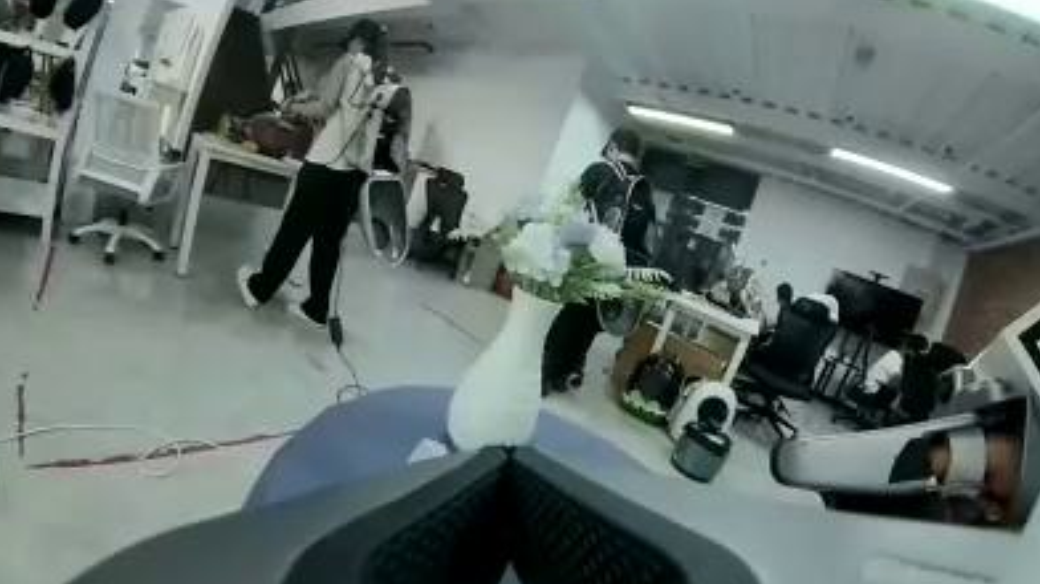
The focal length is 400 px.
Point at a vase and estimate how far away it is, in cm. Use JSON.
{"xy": [497, 383], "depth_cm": 41.4}
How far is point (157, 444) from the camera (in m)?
0.85
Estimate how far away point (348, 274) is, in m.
3.02
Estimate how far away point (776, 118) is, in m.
3.43
